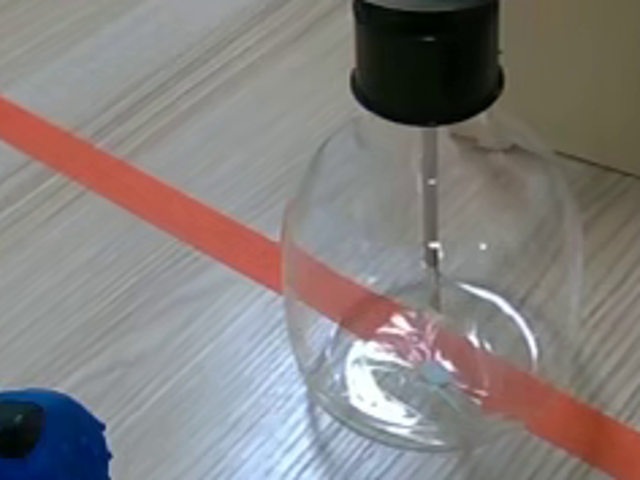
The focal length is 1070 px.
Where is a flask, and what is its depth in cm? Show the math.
Location: (432, 223)
Opposite edges: (307, 173), (562, 173)
Size in the image = 562 − 307 = 255 px
Physical size ≈ 7.4 cm
Depth = focal length × physical size ÷ size in the image = 1070 × 7.4 ÷ 255 = 31.1 cm
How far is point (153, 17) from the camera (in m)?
0.507
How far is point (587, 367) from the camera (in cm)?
36.9
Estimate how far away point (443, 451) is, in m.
0.347
